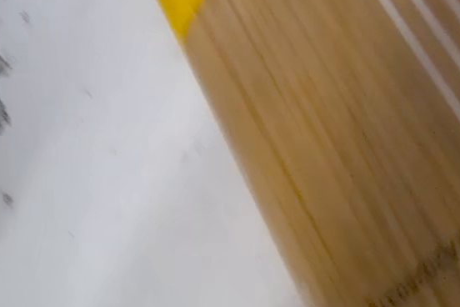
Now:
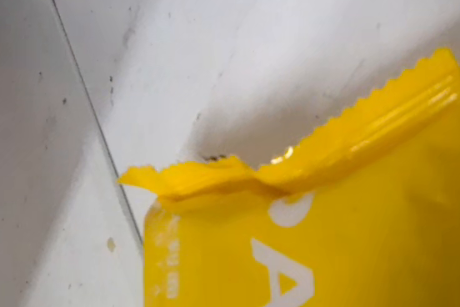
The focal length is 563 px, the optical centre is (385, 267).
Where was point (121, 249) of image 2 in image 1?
out of view
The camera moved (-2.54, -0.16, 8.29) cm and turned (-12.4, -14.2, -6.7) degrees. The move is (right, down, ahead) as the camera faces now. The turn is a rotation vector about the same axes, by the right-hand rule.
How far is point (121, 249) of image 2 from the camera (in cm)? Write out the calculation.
Same point in image 1: out of view, so can't triangulate
Estimated depth ≈ 18.7 cm
